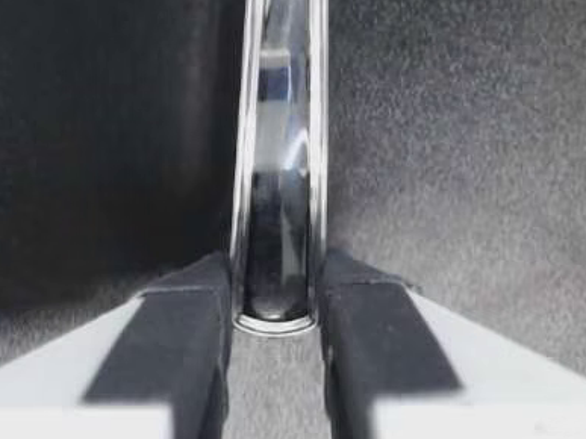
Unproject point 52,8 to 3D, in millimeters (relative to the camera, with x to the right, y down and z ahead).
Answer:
(-41, -36, 164)

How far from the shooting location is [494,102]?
18.3 cm

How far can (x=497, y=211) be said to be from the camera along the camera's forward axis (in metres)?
0.19

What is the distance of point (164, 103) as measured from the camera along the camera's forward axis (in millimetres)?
171

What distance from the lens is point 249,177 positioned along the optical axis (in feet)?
0.52

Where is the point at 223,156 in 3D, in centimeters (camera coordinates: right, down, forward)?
(-1.3, -1.1, 17.5)

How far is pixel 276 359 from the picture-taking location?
0.612 ft

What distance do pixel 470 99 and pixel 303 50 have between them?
4.0cm

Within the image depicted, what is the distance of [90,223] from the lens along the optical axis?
0.569 ft

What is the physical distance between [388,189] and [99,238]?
5.4cm

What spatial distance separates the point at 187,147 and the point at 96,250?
0.03 meters

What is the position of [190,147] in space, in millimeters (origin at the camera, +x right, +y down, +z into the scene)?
(-18, -13, 174)

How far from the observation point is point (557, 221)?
0.19 m

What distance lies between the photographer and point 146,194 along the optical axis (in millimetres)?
174

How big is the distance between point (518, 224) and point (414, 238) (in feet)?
0.07

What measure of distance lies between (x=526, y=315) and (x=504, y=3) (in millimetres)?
62

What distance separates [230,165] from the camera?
0.577 ft

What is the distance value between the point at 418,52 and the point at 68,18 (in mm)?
63
